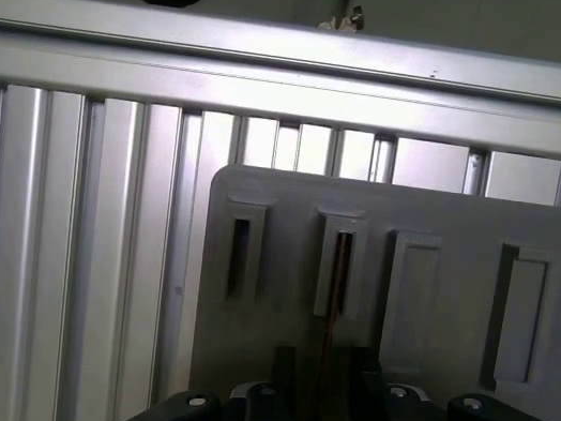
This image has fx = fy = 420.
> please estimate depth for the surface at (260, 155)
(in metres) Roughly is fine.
0.17 metres.
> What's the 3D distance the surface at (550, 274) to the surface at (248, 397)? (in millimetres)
127 millimetres.
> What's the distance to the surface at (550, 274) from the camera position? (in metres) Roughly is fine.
0.16 metres.
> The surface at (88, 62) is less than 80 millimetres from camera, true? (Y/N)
N.
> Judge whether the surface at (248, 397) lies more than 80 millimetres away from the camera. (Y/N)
Y.
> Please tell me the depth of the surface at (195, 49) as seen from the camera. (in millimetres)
173 millimetres.
